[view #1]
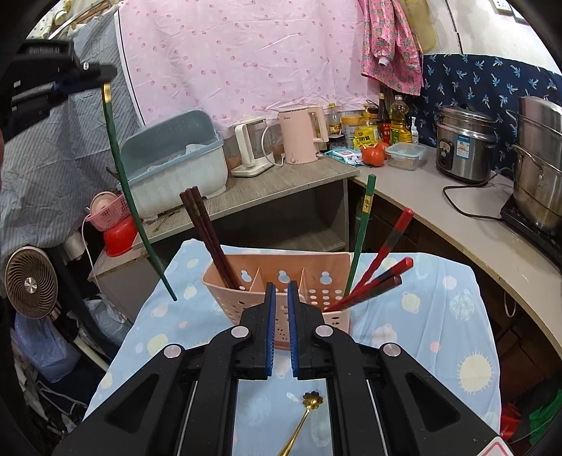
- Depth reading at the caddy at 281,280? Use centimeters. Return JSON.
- {"answer_cm": 31.3}
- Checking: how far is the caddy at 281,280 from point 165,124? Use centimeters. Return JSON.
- {"answer_cm": 73.2}
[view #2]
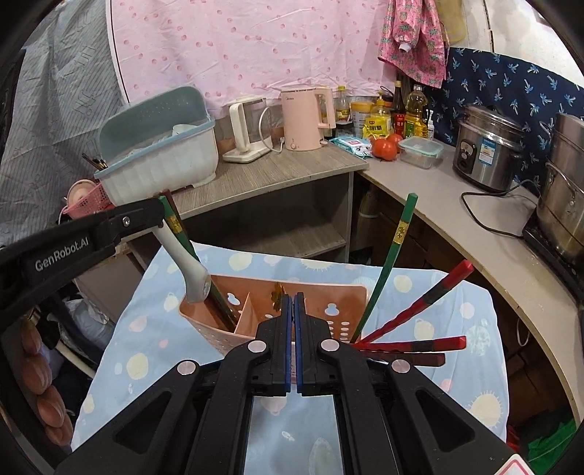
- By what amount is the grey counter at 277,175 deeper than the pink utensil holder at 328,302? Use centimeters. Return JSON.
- {"answer_cm": 39.6}
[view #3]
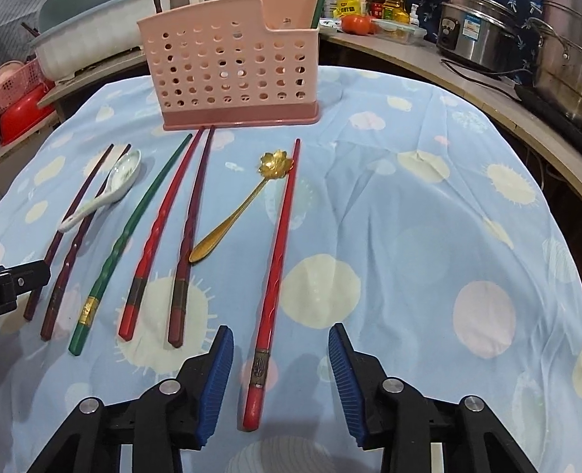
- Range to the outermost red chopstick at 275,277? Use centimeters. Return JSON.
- {"answer_cm": 16.4}
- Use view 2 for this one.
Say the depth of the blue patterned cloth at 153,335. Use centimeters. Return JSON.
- {"answer_cm": 33.5}
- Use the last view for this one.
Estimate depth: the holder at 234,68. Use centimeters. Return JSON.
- {"answer_cm": 24.4}
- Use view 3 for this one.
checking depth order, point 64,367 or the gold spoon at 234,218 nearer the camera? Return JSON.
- {"answer": "point 64,367"}
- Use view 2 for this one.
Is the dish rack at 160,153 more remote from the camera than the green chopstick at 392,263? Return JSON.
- {"answer": true}
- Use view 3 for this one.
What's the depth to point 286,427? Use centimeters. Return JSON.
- {"answer_cm": 10.8}
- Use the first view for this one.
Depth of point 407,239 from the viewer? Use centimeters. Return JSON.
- {"answer_cm": 72.1}
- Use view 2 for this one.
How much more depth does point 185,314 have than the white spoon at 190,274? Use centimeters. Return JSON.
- {"answer_cm": 3.8}
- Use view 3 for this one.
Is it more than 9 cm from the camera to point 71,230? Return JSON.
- {"answer": true}
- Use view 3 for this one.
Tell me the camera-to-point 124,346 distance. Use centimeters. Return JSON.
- {"answer_cm": 13.2}
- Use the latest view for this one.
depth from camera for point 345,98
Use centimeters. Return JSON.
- {"answer_cm": 33.8}
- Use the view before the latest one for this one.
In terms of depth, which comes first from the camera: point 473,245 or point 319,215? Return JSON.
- {"answer": "point 473,245"}
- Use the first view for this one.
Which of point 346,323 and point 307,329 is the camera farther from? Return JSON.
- {"answer": "point 346,323"}
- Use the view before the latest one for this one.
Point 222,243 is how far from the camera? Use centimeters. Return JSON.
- {"answer_cm": 95.7}
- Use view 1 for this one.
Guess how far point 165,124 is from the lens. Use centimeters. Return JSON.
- {"answer_cm": 65.0}
